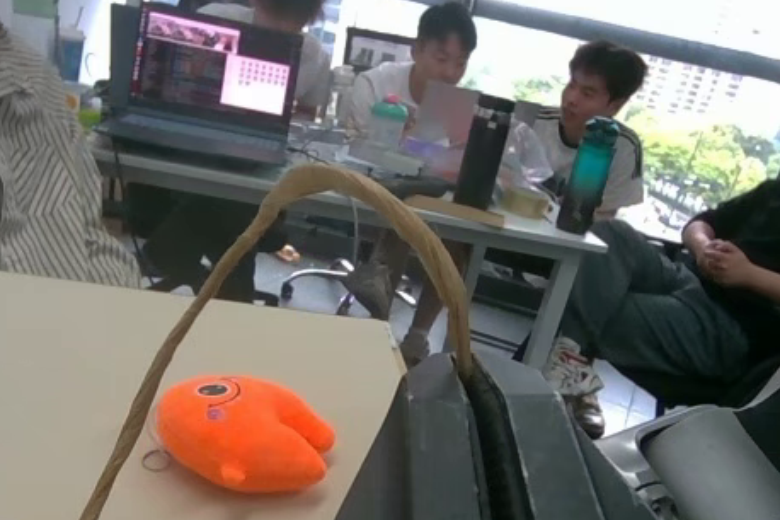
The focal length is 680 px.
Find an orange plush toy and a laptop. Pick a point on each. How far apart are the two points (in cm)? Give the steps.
Orange plush toy: pixel (242, 432), depth ~ 41.2 cm
Laptop: pixel (227, 65), depth ~ 138.2 cm
Gap in the image plane ~ 63.8 cm
Depth gap = 138.2 - 41.2 = 97.0 cm
Total distance = sqrt(gap in the image plane**2 + depth gap**2) = sqrt(63.8**2 + 97.0**2) = 116.1 cm
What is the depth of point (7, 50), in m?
1.077
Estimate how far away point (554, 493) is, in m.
0.065
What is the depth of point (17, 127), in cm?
111.2
